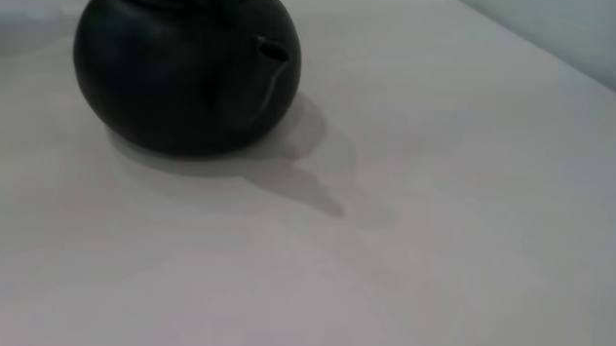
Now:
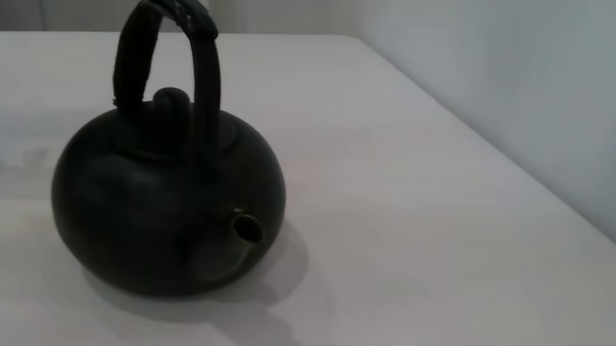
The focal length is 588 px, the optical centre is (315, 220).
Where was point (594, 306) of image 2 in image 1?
[608, 147]
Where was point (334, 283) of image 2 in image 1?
[354, 140]
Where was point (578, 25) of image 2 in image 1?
out of view
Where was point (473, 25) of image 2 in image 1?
out of view
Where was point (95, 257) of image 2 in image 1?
[122, 113]
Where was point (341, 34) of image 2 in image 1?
out of view
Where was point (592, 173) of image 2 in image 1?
[600, 31]
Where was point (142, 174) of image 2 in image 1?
[161, 22]
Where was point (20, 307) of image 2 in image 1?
[55, 170]
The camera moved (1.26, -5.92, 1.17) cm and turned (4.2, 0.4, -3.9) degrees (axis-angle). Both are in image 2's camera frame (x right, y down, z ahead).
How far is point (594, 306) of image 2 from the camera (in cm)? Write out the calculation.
Match in image 1: (608, 147)
Lens distortion: small
With the camera's turn undone = (608, 147) rotated by (-4.2, -0.4, 3.9) degrees = (604, 210)
Disparity in y = 210 - 306 = -96 px
Pixels from centre = 210 - 220 = -10 px
Depth = (focal length × move down - pixels from centre × move ahead) / disparity = (588 × (-5.92) - (-10) × 1.17) / (-96) = (-3480.96 - (-11.7)) / (-96) = -3469.26 / (-96) = 36.1 cm
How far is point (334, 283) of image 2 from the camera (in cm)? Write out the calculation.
Match in image 1: (354, 140)
Lens distortion: small
With the camera's turn undone = (354, 140) rotated by (-4.2, -0.4, 3.9) degrees = (353, 186)
Disparity in y = 186 - 283 = -97 px
Pixels from centre = 186 - 220 = -34 px
Depth = (focal length × move down - pixels from centre × move ahead) / disparity = (588 × (-5.92) - (-34) × 1.17) / (-97) = (-3480.96 - (-39.78)) / (-97) = -3441.18 / (-97) = 35.5 cm
